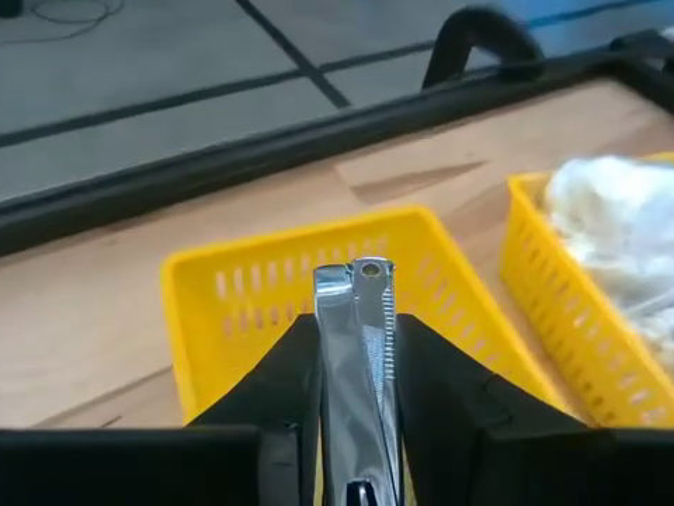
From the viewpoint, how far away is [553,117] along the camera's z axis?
37.9cm

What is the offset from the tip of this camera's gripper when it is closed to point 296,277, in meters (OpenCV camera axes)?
(-0.024, -0.009, 0.090)

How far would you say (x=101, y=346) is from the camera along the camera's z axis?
8.03 inches

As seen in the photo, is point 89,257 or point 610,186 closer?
point 610,186

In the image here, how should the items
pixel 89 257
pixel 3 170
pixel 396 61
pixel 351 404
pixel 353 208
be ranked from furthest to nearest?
pixel 396 61 > pixel 3 170 > pixel 353 208 > pixel 89 257 > pixel 351 404

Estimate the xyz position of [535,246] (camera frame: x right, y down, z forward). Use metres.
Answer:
(0.091, -0.003, 0.211)

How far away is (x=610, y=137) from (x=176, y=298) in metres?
0.36

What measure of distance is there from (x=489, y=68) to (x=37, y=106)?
1812 millimetres

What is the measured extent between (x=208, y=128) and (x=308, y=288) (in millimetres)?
1586

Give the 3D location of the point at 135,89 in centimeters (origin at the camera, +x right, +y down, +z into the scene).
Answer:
(-80.5, -65.3, 178.3)

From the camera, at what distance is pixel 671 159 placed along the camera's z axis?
0.805ft

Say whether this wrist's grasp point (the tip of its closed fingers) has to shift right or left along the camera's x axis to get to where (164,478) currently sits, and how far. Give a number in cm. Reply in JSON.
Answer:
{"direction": "left", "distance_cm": 1.9}

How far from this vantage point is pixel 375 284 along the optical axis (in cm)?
10.0

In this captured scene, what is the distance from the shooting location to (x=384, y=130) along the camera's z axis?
32.7cm

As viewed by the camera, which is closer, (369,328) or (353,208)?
(369,328)

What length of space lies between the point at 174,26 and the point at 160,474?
8.326ft

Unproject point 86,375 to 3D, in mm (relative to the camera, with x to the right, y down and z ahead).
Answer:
(-110, 54, 194)

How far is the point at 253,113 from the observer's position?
1745 millimetres

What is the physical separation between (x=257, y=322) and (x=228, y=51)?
2.14m

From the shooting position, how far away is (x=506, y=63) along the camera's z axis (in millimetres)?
375

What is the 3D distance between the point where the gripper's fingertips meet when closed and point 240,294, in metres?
0.10

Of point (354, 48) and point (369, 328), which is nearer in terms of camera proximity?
point (369, 328)

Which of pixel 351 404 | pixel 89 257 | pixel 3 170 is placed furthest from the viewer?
pixel 3 170

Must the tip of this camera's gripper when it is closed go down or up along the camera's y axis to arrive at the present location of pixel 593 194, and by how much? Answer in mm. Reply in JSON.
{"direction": "up", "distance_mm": 46}

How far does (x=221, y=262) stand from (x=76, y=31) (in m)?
2.42

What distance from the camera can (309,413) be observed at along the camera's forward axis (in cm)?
6.3

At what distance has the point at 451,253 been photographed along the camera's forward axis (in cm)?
18.8
